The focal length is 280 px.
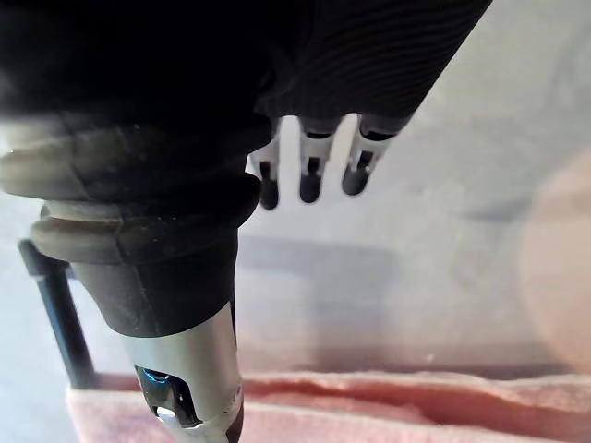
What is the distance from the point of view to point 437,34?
59 mm

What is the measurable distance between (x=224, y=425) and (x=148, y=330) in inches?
1.69

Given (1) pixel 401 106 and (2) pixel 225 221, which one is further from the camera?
(1) pixel 401 106

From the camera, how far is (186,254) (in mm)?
57

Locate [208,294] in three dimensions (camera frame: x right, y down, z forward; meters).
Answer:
(-0.018, 0.014, 0.064)

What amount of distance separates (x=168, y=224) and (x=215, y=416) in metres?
0.062

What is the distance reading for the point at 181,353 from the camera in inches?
2.64

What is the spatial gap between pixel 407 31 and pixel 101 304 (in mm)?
88

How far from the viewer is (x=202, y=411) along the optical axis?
0.078m

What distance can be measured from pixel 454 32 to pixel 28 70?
0.255 ft

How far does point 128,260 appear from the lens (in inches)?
2.05

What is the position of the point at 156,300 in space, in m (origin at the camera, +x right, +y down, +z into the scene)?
(-0.028, 0.015, 0.060)

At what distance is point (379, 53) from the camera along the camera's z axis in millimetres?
63

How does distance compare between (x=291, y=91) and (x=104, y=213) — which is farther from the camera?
(x=291, y=91)

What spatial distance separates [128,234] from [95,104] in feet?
0.070

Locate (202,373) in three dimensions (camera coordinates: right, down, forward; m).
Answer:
(-0.021, 0.036, 0.072)

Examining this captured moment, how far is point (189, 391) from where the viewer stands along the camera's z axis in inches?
2.90

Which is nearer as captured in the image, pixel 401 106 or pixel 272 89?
pixel 272 89

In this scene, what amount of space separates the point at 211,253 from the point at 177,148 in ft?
0.077

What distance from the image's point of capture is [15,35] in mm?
35

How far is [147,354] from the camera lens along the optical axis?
67 millimetres
